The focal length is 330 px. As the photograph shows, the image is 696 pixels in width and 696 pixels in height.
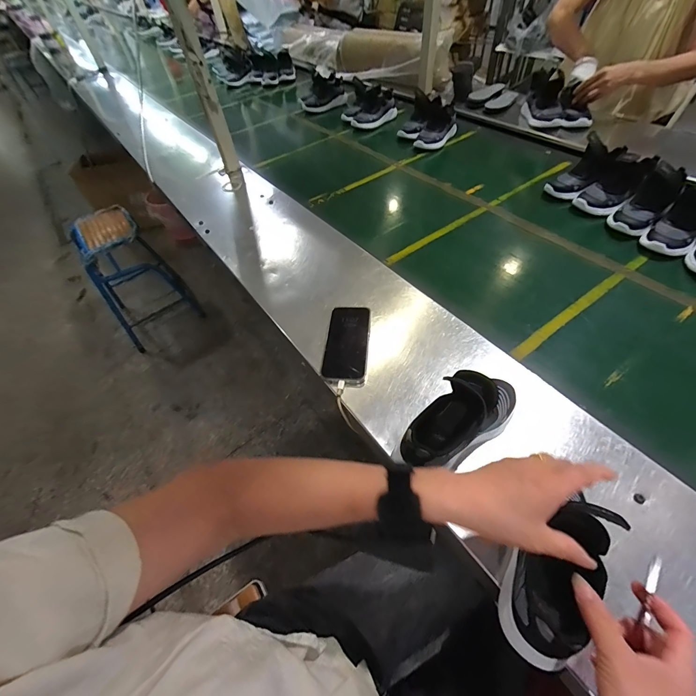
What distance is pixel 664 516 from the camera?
1.305 feet

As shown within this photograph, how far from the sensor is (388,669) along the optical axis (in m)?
0.39

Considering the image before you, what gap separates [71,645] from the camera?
17.2 cm

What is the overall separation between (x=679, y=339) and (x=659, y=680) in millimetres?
529

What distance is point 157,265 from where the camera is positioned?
5.156 feet

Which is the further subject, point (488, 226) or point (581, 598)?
point (488, 226)

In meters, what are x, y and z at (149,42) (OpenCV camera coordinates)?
(-0.914, -1.409, 1.539)

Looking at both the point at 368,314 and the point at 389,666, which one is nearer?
the point at 389,666

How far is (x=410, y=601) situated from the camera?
0.41 m

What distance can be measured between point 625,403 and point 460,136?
904 millimetres

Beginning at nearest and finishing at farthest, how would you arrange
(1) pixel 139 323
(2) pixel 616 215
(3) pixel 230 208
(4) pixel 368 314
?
(4) pixel 368 314 < (2) pixel 616 215 < (3) pixel 230 208 < (1) pixel 139 323

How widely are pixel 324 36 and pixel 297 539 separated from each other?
1741 millimetres

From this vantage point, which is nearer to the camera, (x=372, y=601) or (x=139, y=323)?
(x=372, y=601)

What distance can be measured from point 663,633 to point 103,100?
2016 millimetres

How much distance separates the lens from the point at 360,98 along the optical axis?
1046mm

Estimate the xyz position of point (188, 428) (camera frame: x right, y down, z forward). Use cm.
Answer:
(-59.9, 30.2, 125.5)

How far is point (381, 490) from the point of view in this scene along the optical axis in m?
0.28

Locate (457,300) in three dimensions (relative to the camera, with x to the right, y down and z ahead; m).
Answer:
(0.245, -0.105, 0.746)

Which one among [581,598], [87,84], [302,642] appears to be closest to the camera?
[581,598]

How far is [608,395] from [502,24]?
78.71 inches

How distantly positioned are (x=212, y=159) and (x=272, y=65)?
2.083ft

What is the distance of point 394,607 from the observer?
40.4cm

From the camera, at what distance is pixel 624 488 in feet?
1.38
